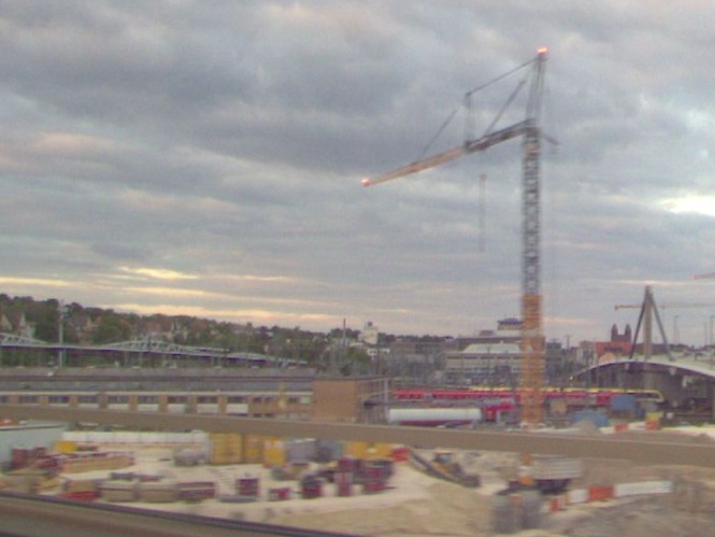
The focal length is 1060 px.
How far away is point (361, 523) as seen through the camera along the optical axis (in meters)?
62.2

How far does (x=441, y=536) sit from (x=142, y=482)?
18.8 meters

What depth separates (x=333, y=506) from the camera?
63.1 m

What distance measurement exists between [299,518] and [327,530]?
1.74m

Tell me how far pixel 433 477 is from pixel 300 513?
1909 cm

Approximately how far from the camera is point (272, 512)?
6236 cm

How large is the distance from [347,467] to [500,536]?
437 inches

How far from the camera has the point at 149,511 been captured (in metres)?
63.7

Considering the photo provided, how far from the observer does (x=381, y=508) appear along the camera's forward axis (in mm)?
63621

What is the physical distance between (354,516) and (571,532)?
503 inches

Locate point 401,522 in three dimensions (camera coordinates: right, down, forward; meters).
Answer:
(2.69, 14.61, 63.01)

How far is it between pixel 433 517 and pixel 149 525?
16.2 m

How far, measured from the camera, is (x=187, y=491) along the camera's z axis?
6739cm

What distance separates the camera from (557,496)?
7775cm

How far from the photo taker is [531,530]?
203 feet

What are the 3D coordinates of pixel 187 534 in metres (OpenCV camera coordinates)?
(-9.20, 14.34, 60.96)

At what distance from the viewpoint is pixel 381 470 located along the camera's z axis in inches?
2672

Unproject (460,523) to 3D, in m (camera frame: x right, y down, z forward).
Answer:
(6.29, 14.98, 63.61)
